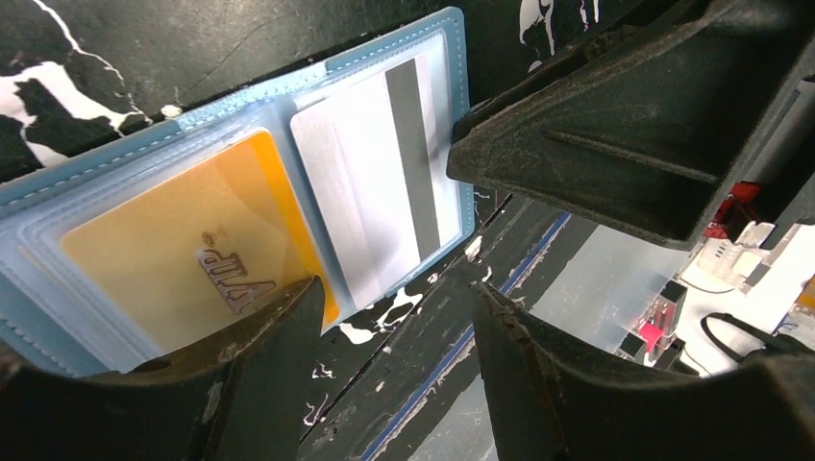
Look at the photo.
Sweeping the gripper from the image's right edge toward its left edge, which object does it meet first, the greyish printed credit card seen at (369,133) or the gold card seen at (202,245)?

the greyish printed credit card

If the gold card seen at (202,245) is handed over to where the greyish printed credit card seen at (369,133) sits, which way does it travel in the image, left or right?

right

